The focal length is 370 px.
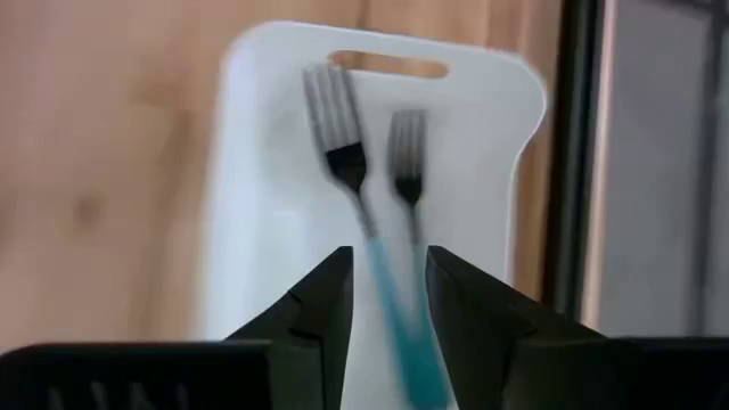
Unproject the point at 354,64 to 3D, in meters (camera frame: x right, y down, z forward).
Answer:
(-0.004, -0.065, 0.175)

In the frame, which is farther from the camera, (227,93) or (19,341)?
(19,341)

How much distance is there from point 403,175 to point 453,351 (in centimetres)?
14.7

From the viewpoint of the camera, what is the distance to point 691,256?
3.970 feet

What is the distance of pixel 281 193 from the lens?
21.8 cm

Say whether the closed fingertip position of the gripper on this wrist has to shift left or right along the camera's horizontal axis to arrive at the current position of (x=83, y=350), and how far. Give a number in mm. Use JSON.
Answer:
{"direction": "left", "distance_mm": 37}

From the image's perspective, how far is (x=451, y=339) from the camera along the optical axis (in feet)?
0.278

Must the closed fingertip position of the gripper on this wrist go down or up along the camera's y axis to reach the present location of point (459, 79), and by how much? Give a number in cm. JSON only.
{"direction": "up", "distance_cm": 7.6}

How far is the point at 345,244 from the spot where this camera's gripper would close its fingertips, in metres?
0.113

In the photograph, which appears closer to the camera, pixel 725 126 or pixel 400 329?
pixel 400 329

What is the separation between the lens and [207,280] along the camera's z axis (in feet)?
0.699

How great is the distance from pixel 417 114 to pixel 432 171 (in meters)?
0.039

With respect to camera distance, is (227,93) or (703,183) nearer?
(227,93)

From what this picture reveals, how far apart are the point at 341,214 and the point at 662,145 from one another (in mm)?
1456

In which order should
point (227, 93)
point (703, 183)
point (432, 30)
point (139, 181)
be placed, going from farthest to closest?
point (703, 183) > point (432, 30) > point (139, 181) > point (227, 93)

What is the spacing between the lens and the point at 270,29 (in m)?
0.147

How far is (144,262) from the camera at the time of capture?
0.687ft

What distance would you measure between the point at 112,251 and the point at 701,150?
1.682 meters

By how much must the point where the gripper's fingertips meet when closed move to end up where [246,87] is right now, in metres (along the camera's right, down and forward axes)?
(-0.059, -0.066, 0.045)

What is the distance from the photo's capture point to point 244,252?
215mm

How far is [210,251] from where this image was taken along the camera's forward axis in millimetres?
214

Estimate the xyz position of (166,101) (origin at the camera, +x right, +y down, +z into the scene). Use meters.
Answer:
(-0.116, -0.059, 0.219)

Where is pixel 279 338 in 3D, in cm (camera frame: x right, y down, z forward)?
(-1.3, 2.2, 5.8)

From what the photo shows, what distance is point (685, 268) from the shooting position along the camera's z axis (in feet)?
3.947

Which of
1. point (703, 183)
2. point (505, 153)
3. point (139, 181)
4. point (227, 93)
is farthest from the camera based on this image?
point (703, 183)

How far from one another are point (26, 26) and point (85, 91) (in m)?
0.049

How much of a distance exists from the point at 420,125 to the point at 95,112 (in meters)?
0.189
